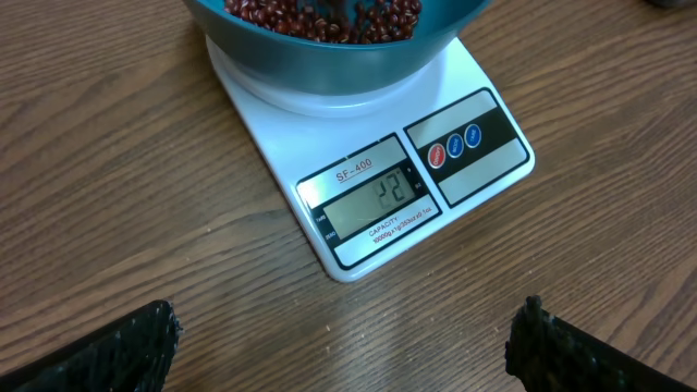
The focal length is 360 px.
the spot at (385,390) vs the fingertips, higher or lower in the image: lower
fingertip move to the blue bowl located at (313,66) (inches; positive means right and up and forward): [-0.6, 2.2, 3.2]
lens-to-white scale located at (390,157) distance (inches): 8.1
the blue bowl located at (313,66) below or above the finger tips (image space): above
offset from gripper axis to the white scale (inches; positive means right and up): [0.9, 0.1]
